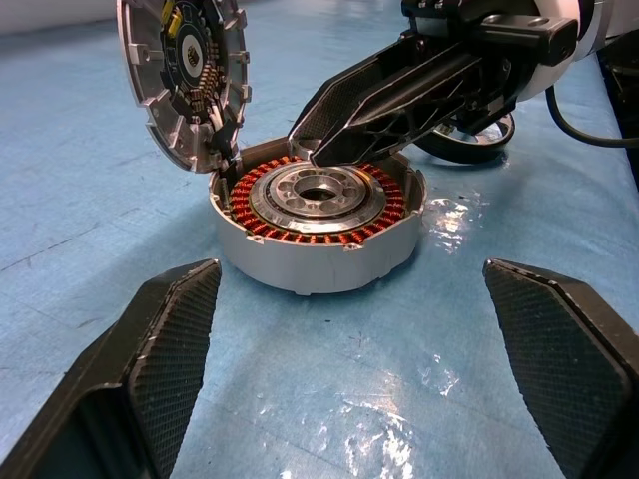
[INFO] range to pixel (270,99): 32.8cm
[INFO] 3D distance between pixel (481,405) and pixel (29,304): 16.6cm
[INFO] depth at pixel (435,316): 15.1cm
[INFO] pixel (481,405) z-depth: 12.3cm
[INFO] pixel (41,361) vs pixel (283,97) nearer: Pixel (41,361)
